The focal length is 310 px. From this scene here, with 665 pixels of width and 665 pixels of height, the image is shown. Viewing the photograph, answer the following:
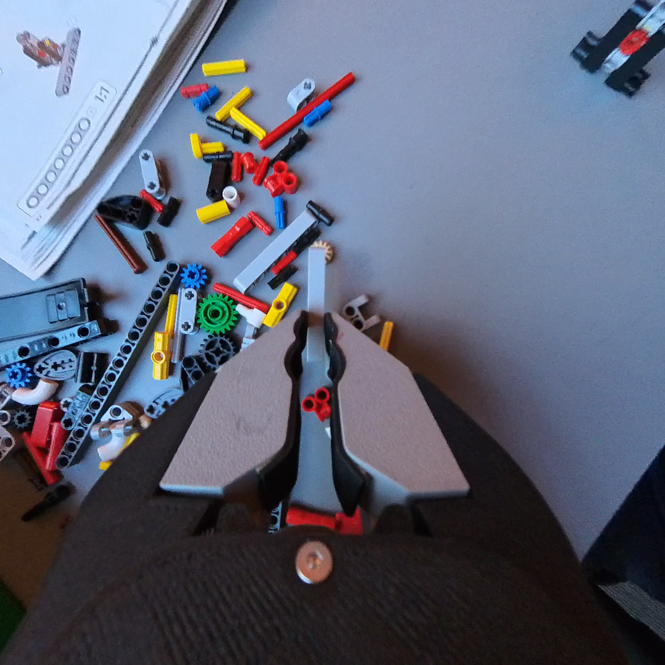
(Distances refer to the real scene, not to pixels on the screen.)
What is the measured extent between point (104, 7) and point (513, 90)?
222 mm

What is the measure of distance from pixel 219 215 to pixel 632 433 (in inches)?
9.56

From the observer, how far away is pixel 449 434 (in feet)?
0.251

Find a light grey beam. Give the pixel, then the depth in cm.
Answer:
[316, 286], 15.1 cm

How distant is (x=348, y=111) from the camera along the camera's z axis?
0.581ft

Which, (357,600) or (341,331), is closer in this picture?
(357,600)

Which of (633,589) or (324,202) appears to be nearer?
(324,202)

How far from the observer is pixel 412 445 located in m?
0.073

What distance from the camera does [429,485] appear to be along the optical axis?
65 millimetres

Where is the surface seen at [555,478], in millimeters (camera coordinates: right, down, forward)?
(113, 76, 164)

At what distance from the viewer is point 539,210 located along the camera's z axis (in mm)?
176

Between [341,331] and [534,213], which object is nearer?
[341,331]

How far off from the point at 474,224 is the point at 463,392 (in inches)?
3.52

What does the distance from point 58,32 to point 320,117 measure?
0.146m

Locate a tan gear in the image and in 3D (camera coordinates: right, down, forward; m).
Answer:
(327, 249), at (-0.004, -0.043, 0.166)

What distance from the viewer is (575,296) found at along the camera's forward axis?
17.2 centimetres

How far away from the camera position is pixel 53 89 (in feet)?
0.538

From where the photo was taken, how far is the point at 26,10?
0.543ft

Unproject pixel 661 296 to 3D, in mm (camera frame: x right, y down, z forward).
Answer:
(171, -18, 173)

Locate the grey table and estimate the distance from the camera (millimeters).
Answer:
(489, 213), 175 millimeters
